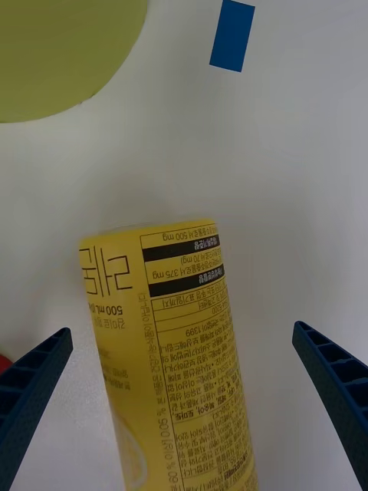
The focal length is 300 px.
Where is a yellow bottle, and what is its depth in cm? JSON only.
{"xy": [162, 323], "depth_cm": 11.2}
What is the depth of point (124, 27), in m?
0.144
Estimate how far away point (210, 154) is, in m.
0.174
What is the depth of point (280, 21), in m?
0.173
